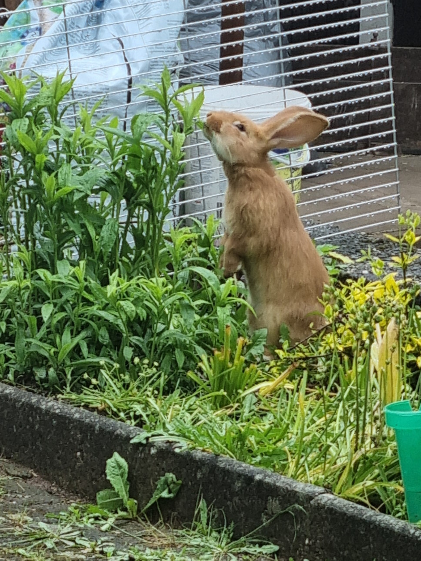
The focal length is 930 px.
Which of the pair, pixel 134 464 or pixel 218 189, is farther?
pixel 218 189

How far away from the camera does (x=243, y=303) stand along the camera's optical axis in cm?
351

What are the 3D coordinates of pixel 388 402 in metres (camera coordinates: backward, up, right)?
(-2.73, -0.36, 0.52)

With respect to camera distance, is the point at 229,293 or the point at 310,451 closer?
the point at 310,451

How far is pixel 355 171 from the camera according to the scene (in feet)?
26.2

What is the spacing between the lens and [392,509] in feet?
7.93

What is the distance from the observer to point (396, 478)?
254 cm

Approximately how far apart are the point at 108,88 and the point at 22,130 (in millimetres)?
1526

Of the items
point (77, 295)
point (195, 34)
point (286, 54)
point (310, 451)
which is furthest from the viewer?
point (286, 54)

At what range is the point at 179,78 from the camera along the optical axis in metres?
5.36

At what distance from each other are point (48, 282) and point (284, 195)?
3.21 ft

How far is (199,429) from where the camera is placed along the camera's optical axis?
2.81 metres

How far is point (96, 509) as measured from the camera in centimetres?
279

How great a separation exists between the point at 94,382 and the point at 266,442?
708 mm

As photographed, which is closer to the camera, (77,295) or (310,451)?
(310,451)

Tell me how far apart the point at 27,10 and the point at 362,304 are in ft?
7.22

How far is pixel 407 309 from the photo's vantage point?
11.4ft

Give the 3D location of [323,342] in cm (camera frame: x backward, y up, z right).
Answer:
(-310, -21, 38)

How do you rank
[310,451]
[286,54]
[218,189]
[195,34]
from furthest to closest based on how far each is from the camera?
[286,54], [195,34], [218,189], [310,451]

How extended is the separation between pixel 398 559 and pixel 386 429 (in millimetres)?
449

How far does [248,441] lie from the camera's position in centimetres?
272

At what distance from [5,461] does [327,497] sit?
1303mm

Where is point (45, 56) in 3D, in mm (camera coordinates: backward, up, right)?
(-4824, 1156, -855)
